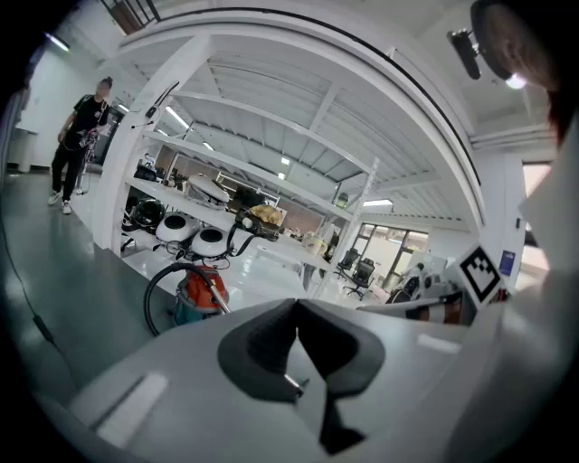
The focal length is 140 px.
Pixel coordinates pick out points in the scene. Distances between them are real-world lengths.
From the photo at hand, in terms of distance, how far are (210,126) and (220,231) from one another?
1.311 meters

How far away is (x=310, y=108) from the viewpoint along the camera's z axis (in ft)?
5.232

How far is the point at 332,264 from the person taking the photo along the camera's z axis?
3.422ft

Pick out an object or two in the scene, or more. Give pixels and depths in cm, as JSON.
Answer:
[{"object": "vacuum", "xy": [195, 295], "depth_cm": 59.7}]

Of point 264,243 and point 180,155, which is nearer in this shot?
point 264,243

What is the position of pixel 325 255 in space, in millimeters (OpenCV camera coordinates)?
(305, 227, 1234)

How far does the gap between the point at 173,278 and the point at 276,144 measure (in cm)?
161.4

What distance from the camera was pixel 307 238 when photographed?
1340 millimetres

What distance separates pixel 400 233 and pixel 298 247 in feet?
15.079

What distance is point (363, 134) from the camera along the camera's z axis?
5.809 feet

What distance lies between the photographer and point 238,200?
5.465 meters

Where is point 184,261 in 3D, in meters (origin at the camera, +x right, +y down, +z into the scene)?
(-0.820, 0.233, 0.863)

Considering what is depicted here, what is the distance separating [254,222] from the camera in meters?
0.945

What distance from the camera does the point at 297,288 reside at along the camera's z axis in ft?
4.076

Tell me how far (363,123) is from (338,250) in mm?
1933

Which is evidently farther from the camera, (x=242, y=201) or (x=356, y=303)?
(x=242, y=201)

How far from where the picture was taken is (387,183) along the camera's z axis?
2.613 metres

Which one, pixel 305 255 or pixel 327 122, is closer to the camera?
pixel 305 255
